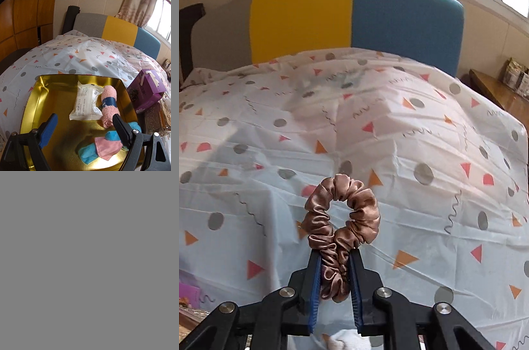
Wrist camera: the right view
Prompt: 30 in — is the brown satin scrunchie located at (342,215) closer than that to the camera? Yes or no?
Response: Yes

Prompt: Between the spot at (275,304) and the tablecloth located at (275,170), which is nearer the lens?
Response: The spot at (275,304)

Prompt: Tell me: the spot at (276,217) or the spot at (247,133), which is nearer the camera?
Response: The spot at (276,217)

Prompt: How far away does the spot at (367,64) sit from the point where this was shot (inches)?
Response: 18.3 in

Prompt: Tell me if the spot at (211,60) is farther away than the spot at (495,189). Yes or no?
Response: Yes

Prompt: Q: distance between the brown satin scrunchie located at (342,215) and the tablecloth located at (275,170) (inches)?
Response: 5.1 in

